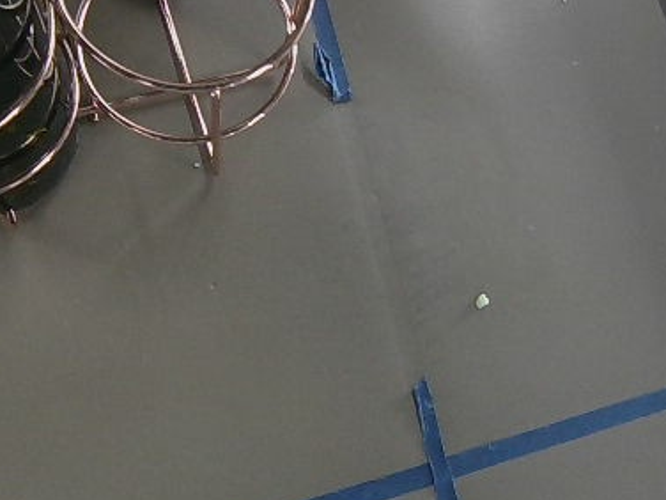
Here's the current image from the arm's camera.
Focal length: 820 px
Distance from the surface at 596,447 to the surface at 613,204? 119 mm.
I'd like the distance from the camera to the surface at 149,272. 366 mm.
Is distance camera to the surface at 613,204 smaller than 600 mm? Yes.
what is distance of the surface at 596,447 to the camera 389 mm.
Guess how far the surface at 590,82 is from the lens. 421 mm.
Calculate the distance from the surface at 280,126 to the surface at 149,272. 90 mm.
